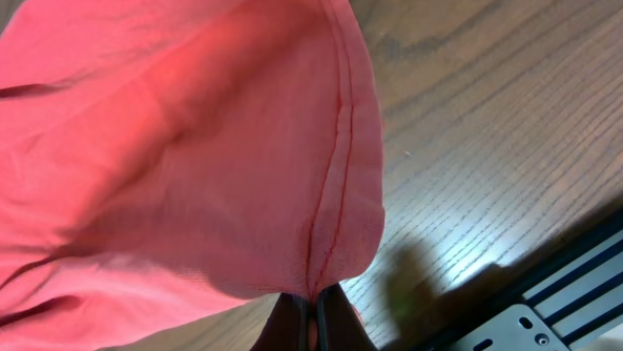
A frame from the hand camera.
### Next, the distance between the spot at (x=459, y=177) and the spot at (x=15, y=318). Report lengths in m. Round it.
0.41 metres

### Let me know the depth of the spot at (x=25, y=46). Report lengths in m. Round it.
0.26 metres

### Range to the spot at (x=621, y=269) in m? Round it.
0.24 metres

### Hey, which is nearer the camera, the spot at (x=459, y=177) or the spot at (x=15, y=318)?
the spot at (x=459, y=177)

